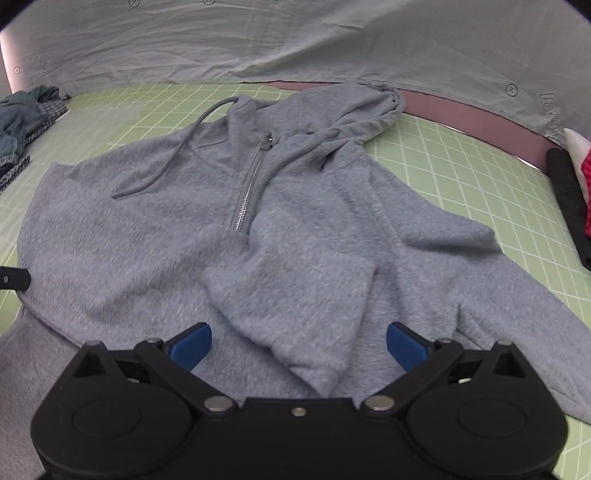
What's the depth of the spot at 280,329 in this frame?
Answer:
Somewhere near 15.7 centimeters.
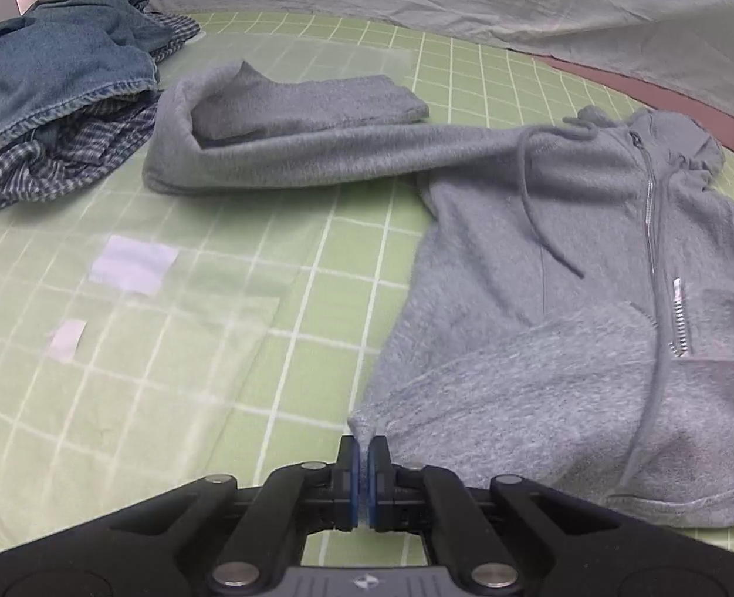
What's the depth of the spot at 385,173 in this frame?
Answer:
Somewhere near 29.2 centimeters.
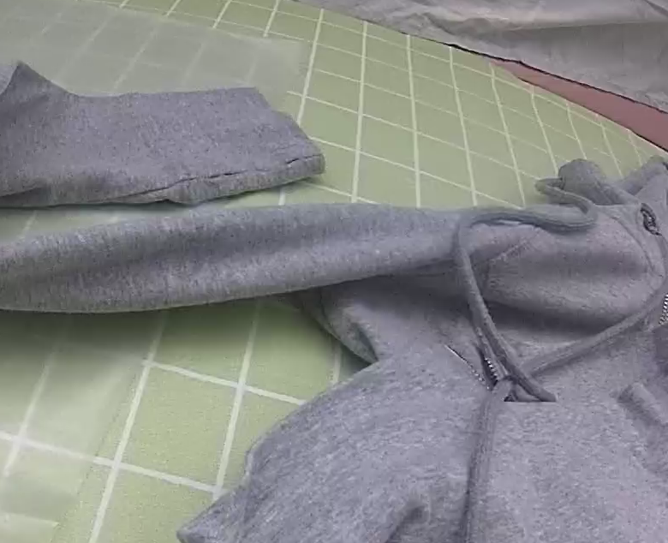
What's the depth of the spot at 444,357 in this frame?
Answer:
Somewhere near 27.6 centimeters.
